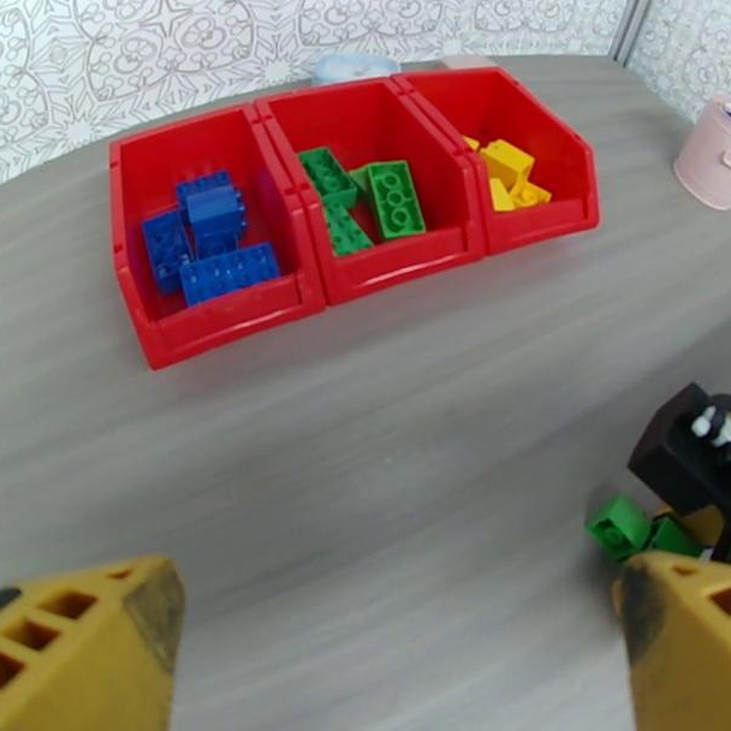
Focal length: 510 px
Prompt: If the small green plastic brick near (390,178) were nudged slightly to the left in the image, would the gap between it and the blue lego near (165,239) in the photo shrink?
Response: yes

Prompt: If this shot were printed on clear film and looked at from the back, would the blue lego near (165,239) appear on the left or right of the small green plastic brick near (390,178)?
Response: right

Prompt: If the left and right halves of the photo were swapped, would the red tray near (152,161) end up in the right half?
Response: yes

